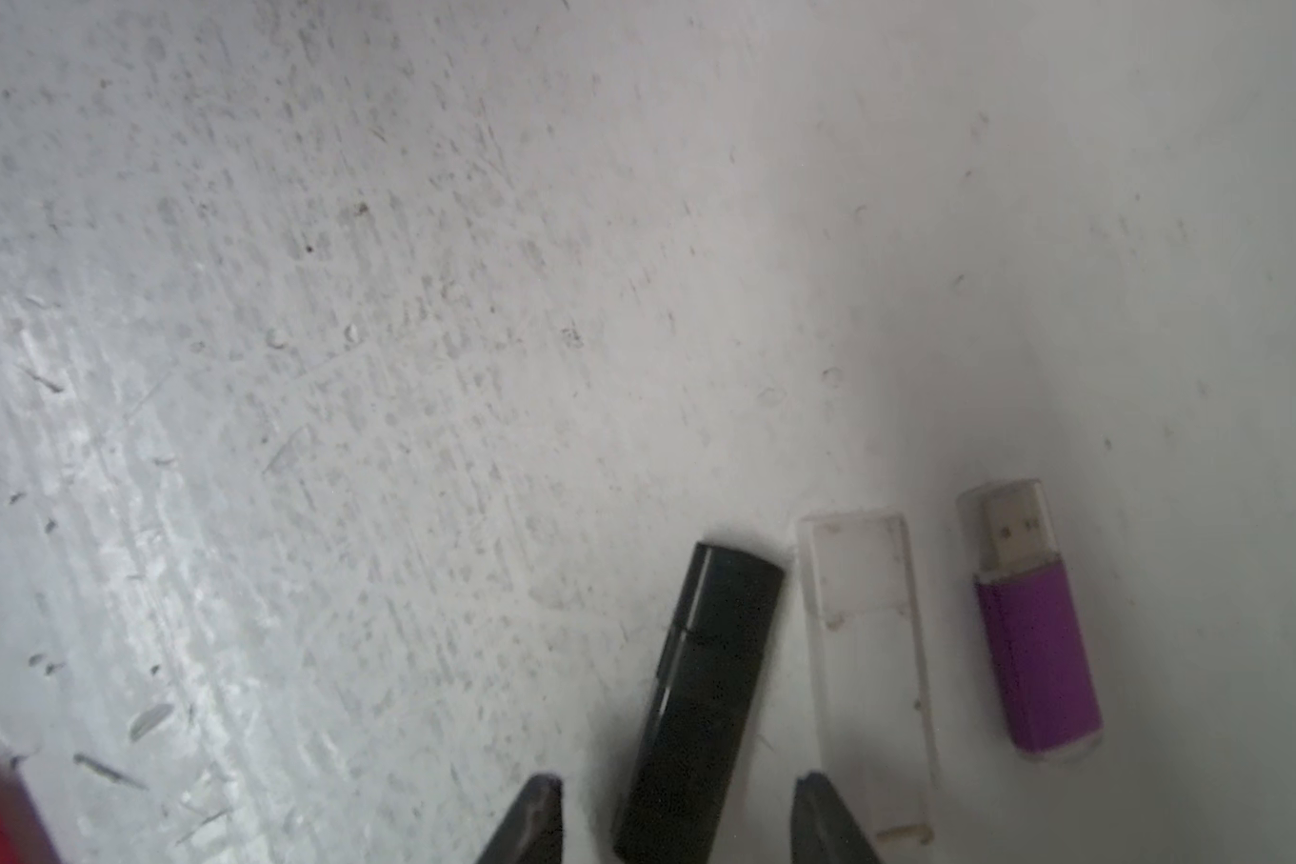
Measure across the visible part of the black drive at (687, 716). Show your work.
Actual span: about 1.7 cm
Edge pixels: (649, 705), (746, 734)
Span in the image = sqrt((746 - 649)^2 + (734 - 705)^2) = 101 px
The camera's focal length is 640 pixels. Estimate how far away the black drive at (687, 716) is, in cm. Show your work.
Distance from the camera = focal length * actual span / span in the image = 640 * 1.7 / 101 = 10.8 cm
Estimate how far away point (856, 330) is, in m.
0.127
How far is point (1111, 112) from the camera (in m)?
0.144
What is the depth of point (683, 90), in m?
0.124
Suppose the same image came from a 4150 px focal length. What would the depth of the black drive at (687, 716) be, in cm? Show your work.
Distance from the camera = focal length * actual span / span in the image = 4150 * 1.7 / 101 = 69.9 cm
